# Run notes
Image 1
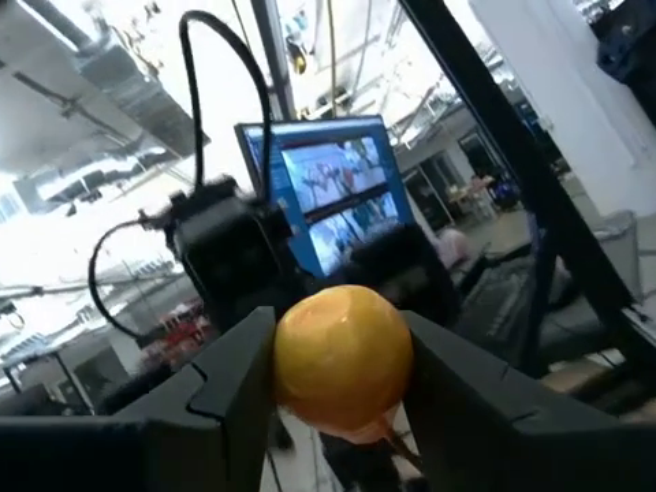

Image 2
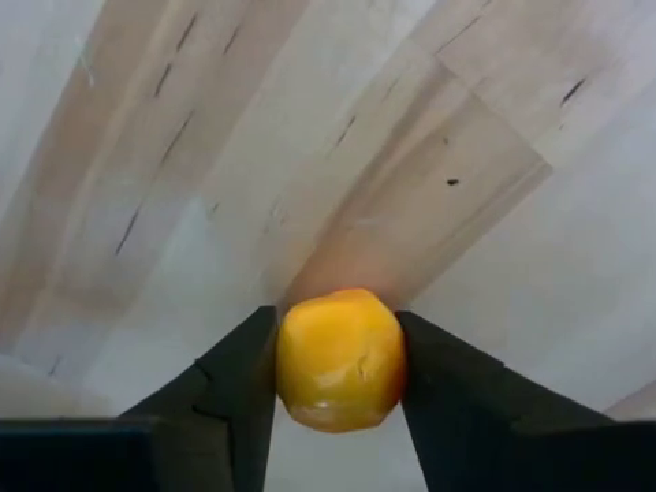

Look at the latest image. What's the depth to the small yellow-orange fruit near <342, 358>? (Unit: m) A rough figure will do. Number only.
0.1
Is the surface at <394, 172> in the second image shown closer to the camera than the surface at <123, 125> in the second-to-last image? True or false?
true
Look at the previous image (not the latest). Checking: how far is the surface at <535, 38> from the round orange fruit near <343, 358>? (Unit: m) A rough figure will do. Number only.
4.5
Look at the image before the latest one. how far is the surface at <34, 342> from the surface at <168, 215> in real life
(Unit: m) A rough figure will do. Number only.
5.1
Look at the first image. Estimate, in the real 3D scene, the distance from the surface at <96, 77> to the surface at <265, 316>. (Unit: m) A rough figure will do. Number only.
3.5
